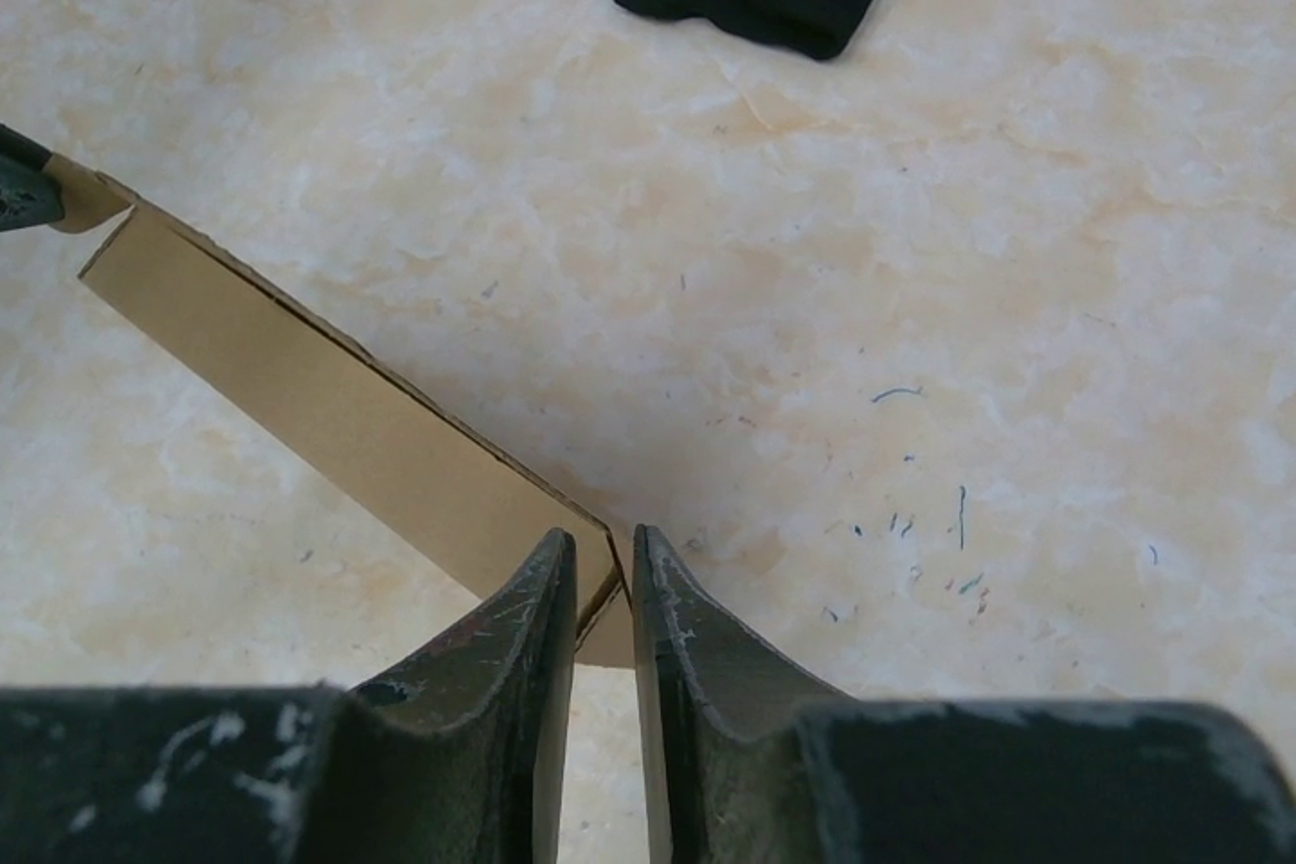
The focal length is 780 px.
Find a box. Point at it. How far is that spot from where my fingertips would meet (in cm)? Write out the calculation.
Where the fingertips would meet: at (604, 544), depth ≈ 14.9 cm
Box: at (468, 504), depth ≈ 18.8 cm
Forward = object depth - fingertip depth = 18.8 - 14.9 = 3.9 cm
Right of the fingertips ≈ -3.4 cm
Down from the fingertips ≈ -0.4 cm
Total distance = √(forward² + right² + down²) = √(3.9² + (-3.4)² + (-0.4)²) = 5.2 cm
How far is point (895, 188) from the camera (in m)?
0.34
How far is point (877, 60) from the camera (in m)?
0.37
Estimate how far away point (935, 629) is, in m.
0.28
